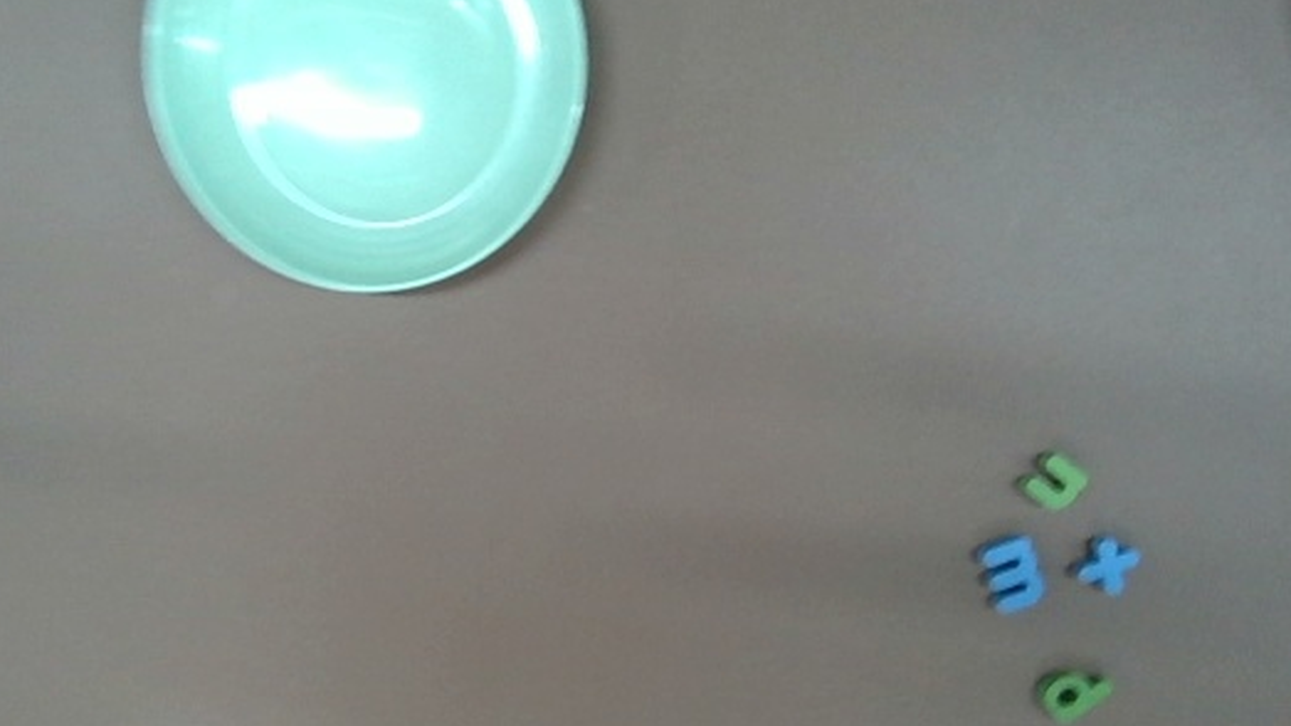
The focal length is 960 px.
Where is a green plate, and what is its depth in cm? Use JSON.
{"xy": [364, 77], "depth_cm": 44.9}
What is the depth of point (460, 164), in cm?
45.5
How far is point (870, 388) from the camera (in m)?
0.475
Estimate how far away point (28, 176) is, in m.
0.474
